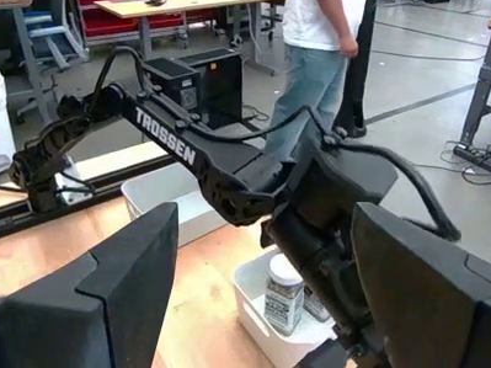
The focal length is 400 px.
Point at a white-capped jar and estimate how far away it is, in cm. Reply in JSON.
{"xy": [283, 296], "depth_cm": 50.8}
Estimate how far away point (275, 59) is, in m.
4.43
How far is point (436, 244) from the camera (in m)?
0.08
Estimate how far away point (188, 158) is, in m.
0.42
